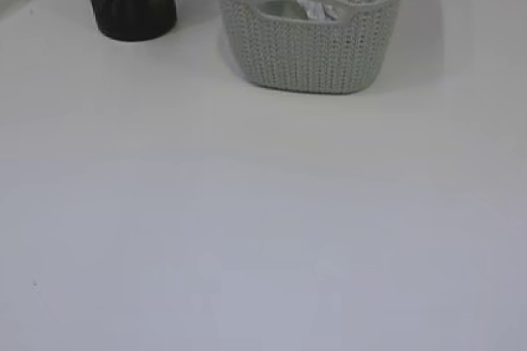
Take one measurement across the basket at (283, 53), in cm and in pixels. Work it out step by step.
Actual size ≈ 13.5 cm
Edge pixels: (228, 37), (389, 37)
Apparent size = 389 - 228 = 161 px
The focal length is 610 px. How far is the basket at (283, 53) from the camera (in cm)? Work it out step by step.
Distance from the camera = focal length · actual size / apparent size = 610 · 13.5 / 161 = 51.1 cm
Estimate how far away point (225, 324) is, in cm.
39.4
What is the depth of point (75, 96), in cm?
54.2
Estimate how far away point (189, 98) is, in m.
0.542
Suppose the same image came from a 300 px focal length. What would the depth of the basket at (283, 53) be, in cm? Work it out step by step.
Distance from the camera = focal length · actual size / apparent size = 300 · 13.5 / 161 = 25.2 cm
